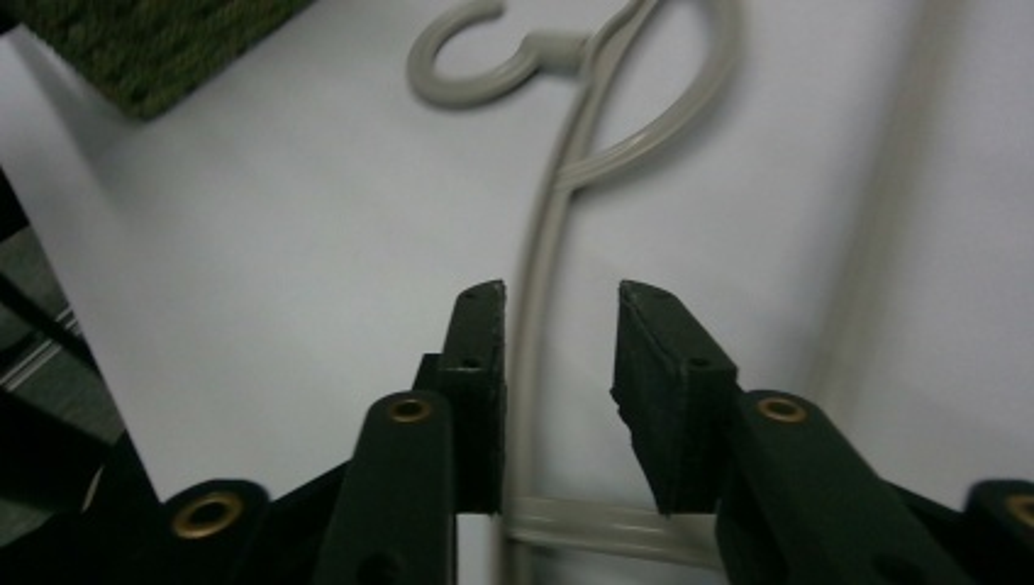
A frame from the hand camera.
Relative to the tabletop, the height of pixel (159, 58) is 0.8 inches.
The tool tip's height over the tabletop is 1.5 inches.
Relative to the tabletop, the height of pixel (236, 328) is 0.0 inches.
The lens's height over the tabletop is 5.5 inches.
